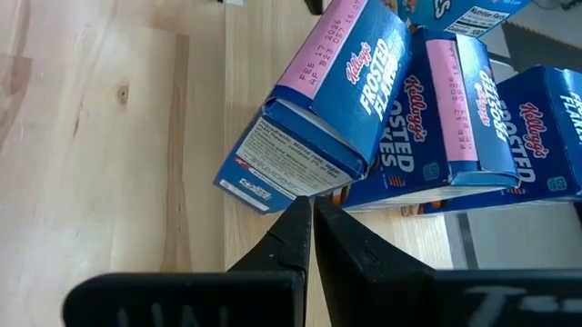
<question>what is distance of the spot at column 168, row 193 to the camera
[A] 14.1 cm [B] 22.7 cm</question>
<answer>[B]</answer>
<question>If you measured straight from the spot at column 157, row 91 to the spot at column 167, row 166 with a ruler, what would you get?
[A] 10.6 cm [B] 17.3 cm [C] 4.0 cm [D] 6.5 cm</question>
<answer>[D]</answer>
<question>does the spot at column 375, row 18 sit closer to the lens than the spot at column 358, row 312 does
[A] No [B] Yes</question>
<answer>[A]</answer>
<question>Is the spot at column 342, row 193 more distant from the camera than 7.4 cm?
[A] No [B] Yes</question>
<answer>[B]</answer>
